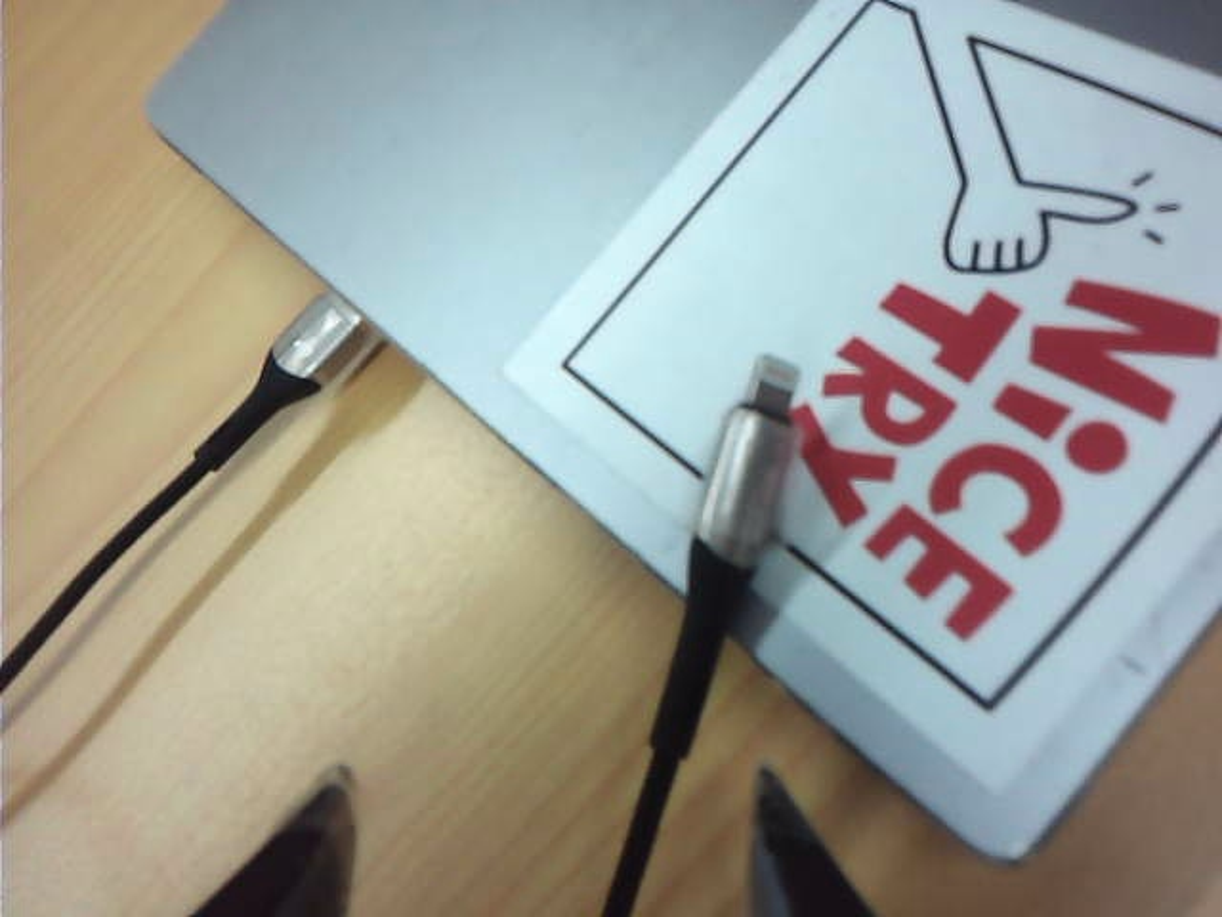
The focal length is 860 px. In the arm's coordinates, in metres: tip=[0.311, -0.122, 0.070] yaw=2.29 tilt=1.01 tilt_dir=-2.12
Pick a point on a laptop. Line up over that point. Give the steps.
Laptop: pixel (478, 172)
Where the gripper would land: (617, 817)
Gap right in the image ≈ -0.026 m
Gap up in the image ≈ 0.107 m
Image right, in the arm's axes = (cos(yaw), sin(yaw)) = (cos(2.29), sin(2.29)) = (-0.659, 0.752)
Image up, in the arm's axes = (-sin(yaw), cos(yaw)) = (-0.752, -0.659)
Move = gap right · image right + gap up · image up = -0.026 · (-0.659, 0.752) + 0.107 · (-0.752, -0.659) = (-0.063, -0.090) m
New position = tip + move = (0.311, -0.122) + (-0.063, -0.090) = (0.248, -0.212) m
Length of the move = √((-0.063)² + (-0.090)²) = 0.110 m
Lined up before the move (within 0.02 m)? 0.110 ≥ 0.02, so no
